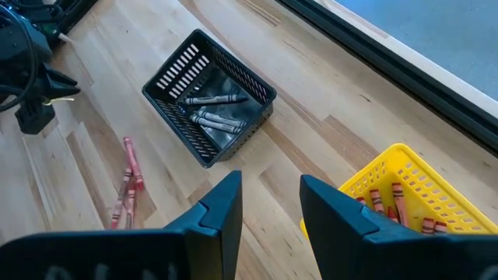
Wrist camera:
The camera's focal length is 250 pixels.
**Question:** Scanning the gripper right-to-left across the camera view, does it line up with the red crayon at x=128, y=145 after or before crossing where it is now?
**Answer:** After

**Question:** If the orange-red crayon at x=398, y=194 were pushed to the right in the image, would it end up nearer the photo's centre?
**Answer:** No

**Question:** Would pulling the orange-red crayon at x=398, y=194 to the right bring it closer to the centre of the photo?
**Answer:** No

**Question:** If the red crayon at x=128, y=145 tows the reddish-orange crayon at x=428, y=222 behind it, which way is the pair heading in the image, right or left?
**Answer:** Left

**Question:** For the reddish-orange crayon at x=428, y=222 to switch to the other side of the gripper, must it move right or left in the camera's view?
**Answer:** Left

